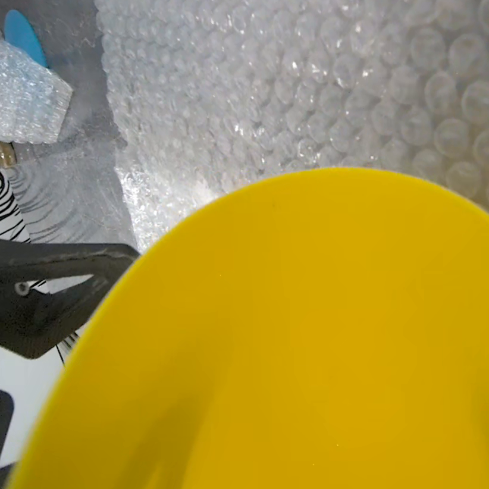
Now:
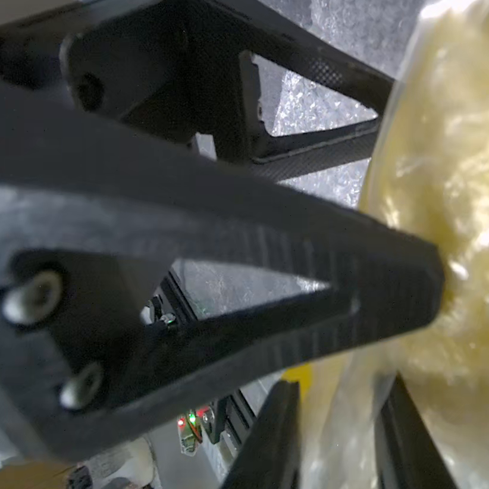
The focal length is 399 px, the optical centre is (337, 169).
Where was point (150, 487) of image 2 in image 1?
out of view
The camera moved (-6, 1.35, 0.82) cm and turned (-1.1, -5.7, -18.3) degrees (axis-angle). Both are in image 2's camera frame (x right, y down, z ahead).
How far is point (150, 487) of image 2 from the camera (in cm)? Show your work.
In image 1: out of view, so can't triangulate
Estimated depth ≈ 64.5 cm
